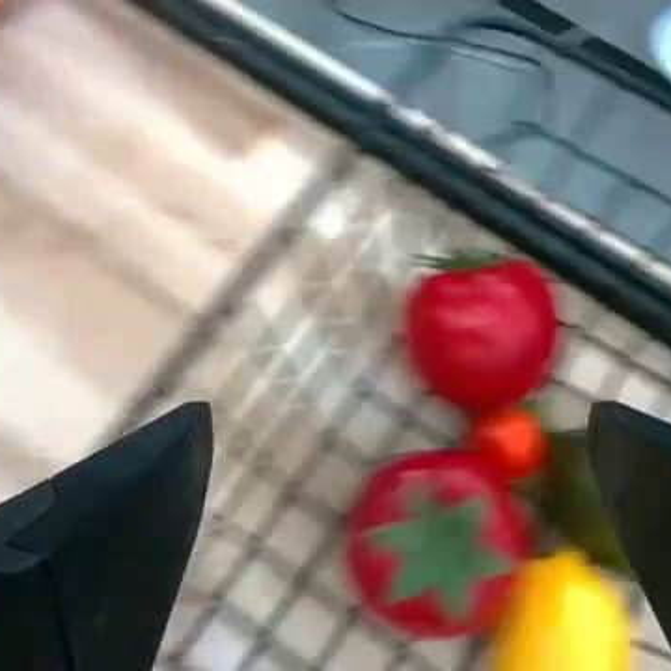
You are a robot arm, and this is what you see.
Straight-line range from the fingertips to the red tomato @ (438, 534): four inches.
For the TCP to aim directly at the yellow pepper, the required in-plane correction is three inches to the right and five inches down.
The axial distance from the jaws to the yellow pepper is three inches.
